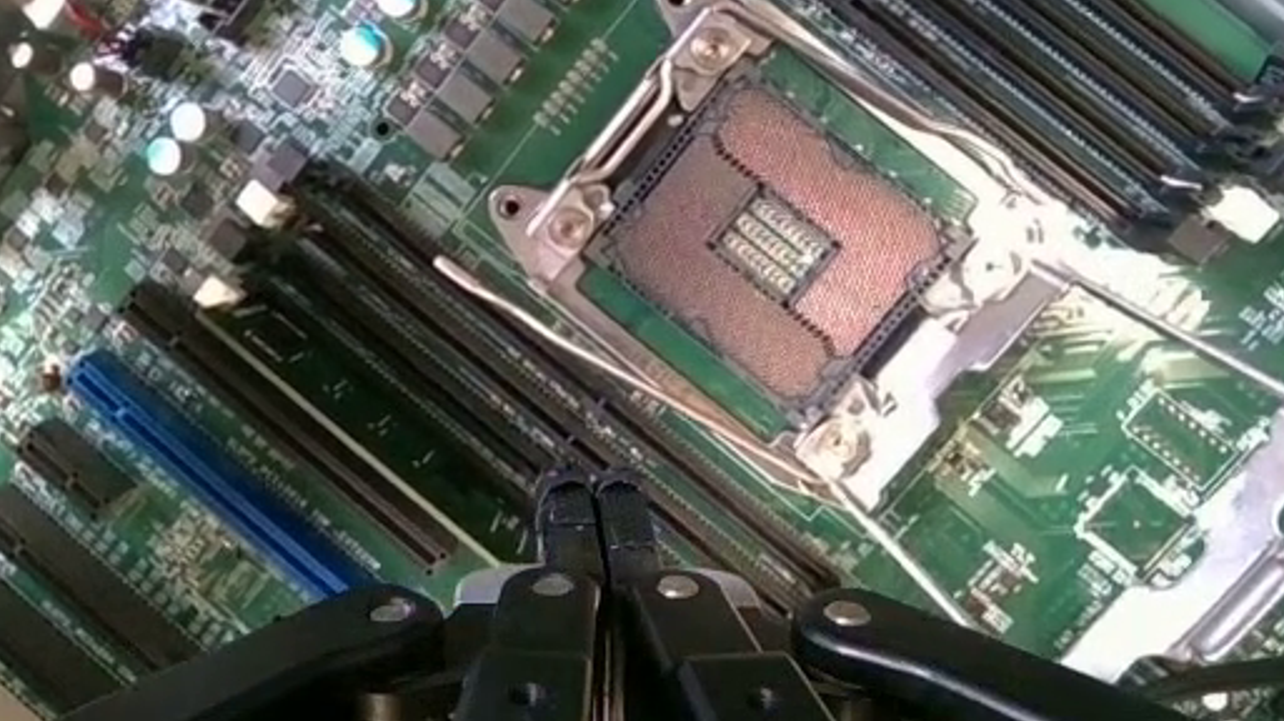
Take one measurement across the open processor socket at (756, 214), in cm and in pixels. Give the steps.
Physical span: about 8.4 cm
Edges: (624, 108), (958, 376)
Span in the image = sqrt((958 - 624)^2 + (376 - 108)^2) = 428 px
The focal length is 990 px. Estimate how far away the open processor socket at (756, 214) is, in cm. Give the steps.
Distance from the camera = focal length * physical span / span in the image = 990 * 8.4 / 428 = 19.4 cm
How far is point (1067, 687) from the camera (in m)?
0.087
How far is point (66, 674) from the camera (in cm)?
22.1
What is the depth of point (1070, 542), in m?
0.198
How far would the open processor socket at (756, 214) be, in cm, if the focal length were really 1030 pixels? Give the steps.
Distance from the camera = focal length * physical span / span in the image = 1030 * 8.4 / 428 = 20.2 cm
